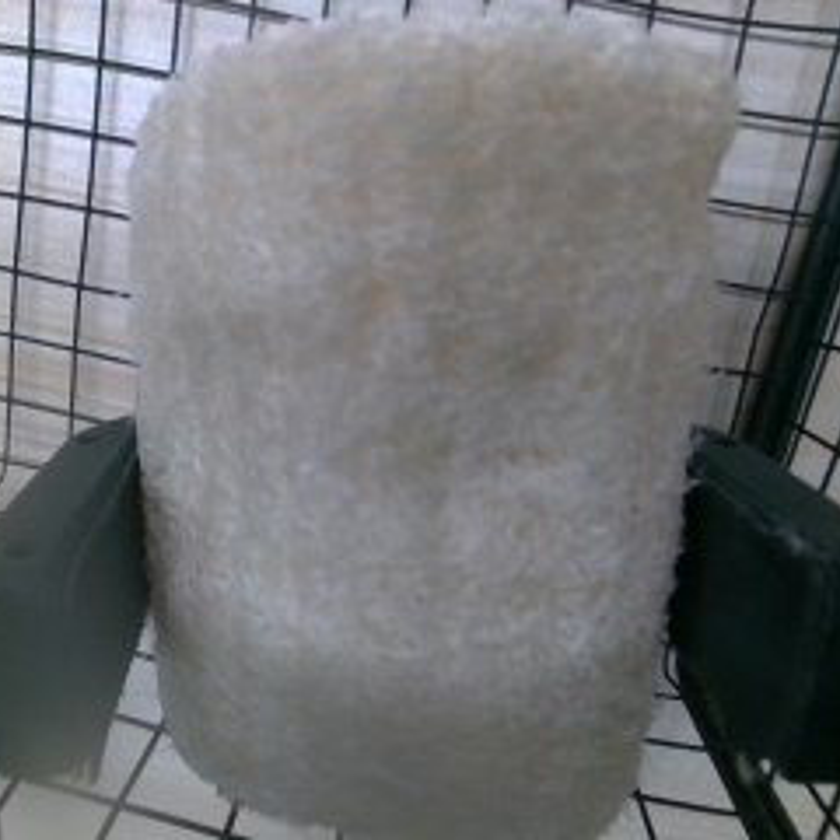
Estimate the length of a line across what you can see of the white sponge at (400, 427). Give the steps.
True span ≈ 5.3 cm
Opposite edges: (138, 427), (687, 427)
Span in the image = 687 - 138 = 549 px
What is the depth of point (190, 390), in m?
0.07
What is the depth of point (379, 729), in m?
0.07
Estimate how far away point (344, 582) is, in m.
0.07
